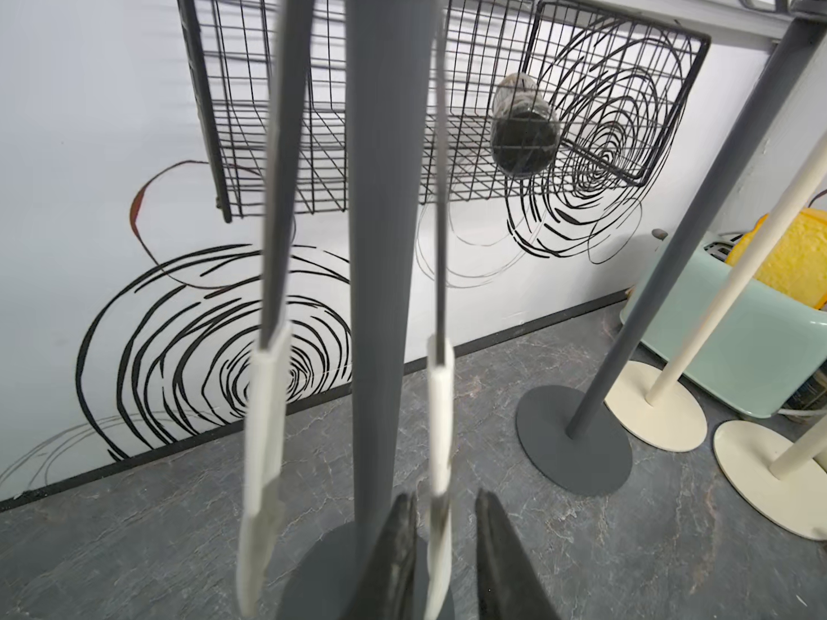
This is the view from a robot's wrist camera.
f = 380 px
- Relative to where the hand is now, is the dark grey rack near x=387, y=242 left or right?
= left
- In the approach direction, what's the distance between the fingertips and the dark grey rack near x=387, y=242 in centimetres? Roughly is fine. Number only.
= 4
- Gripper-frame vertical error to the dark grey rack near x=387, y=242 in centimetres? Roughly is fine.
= 5 up
